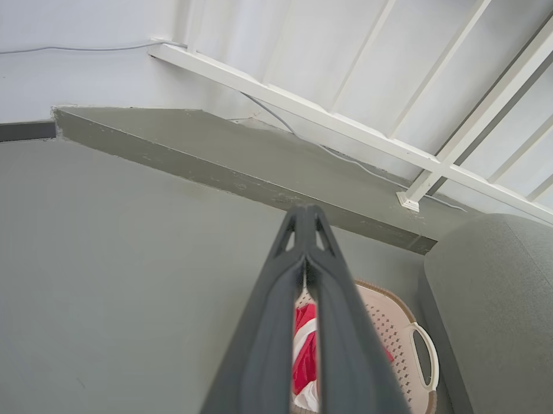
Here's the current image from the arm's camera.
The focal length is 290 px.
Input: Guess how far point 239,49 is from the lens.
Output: 813 millimetres
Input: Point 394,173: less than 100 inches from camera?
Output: yep
